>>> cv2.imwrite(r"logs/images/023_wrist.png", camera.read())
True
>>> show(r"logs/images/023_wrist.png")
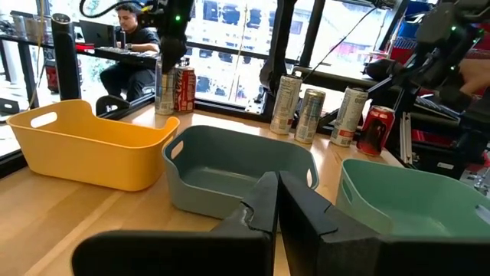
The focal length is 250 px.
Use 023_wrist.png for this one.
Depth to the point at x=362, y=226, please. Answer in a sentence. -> Its depth is about 6 centimetres.
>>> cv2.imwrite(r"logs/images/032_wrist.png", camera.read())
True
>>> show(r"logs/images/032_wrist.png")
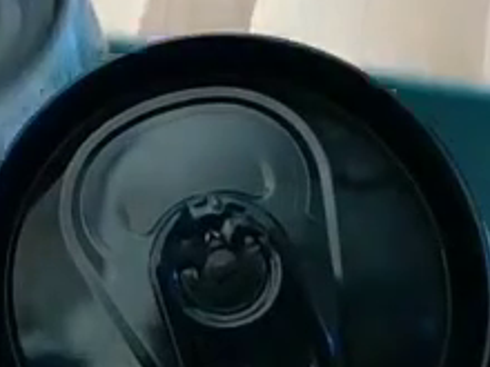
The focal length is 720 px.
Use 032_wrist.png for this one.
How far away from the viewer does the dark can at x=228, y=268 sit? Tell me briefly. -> Estimated at 8 centimetres.
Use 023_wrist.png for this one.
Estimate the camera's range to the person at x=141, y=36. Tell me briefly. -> 282 centimetres.
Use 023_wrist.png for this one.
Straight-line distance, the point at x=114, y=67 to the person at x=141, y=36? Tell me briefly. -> Looks like 49 centimetres.
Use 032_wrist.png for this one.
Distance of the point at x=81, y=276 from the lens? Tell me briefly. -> Looks like 8 centimetres.
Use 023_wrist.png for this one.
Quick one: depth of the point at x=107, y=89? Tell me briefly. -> Approximately 277 centimetres.
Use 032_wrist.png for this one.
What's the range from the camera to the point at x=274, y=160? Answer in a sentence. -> The depth is 8 centimetres.
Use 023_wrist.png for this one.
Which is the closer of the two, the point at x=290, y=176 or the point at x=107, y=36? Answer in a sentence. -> That would be the point at x=290, y=176.
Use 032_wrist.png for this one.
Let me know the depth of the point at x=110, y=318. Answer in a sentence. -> I'd estimate 8 centimetres.
